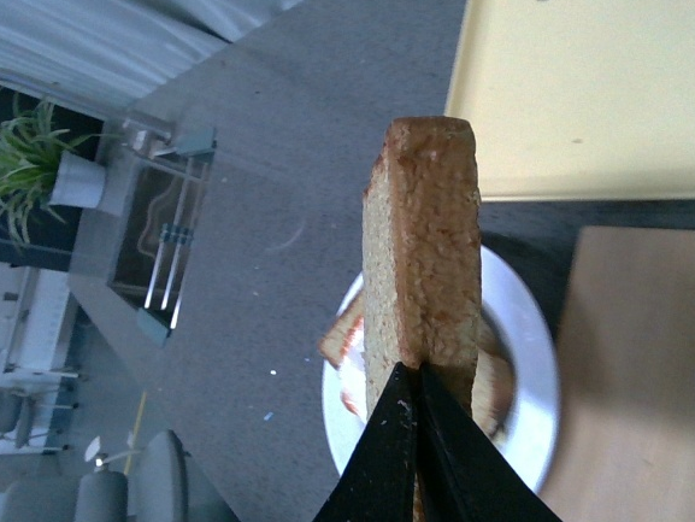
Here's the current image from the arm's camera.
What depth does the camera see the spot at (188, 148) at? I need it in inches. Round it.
35 in

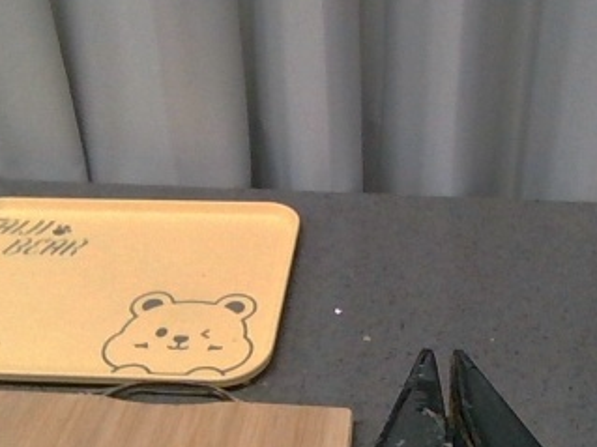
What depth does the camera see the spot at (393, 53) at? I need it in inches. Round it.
27 in

